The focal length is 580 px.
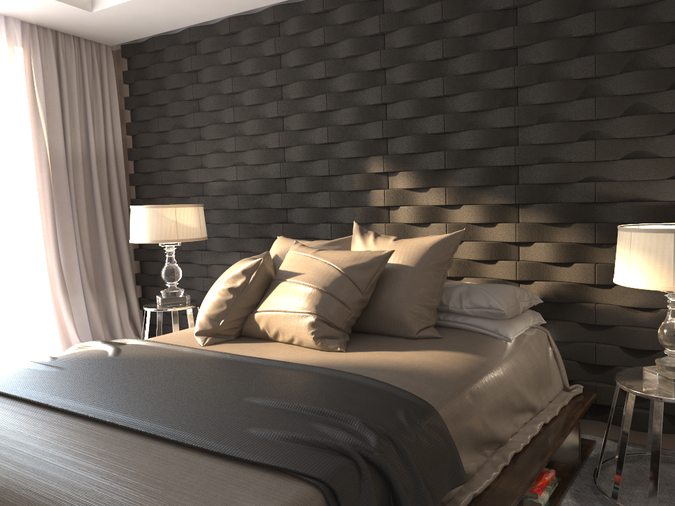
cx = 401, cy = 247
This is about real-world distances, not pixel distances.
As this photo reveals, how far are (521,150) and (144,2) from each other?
2.52 metres

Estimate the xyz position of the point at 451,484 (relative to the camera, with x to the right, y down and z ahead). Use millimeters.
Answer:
(149, 714, 1743)

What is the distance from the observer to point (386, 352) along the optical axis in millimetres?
2330

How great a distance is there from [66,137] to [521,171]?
3309 mm

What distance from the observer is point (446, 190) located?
3190 mm

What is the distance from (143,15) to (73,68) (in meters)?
0.84

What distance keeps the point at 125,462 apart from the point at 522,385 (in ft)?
4.97

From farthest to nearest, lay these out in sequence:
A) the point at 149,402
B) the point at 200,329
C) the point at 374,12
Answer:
the point at 374,12
the point at 200,329
the point at 149,402

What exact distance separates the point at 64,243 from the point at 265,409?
10.6 ft

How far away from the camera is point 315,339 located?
2361 mm

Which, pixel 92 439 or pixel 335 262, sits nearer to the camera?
pixel 92 439

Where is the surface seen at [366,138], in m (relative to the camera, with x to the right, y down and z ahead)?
(-0.21, -0.65, 3.46)

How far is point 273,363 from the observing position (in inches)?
83.6

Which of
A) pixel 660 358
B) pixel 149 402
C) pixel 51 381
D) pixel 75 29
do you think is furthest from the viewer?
pixel 75 29

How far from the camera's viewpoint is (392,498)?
1.50m

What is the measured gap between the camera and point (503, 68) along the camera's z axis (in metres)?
3.00

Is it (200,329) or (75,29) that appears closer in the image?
(200,329)

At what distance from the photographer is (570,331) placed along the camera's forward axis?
291 cm

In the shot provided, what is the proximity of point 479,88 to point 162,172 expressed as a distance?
8.52 feet

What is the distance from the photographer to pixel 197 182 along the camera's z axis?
13.8 feet

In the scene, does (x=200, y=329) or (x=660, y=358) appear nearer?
(x=660, y=358)

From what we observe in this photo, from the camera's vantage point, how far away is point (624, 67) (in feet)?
8.85

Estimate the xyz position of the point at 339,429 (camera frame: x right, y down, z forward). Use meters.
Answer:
(-0.17, 0.50, 1.57)
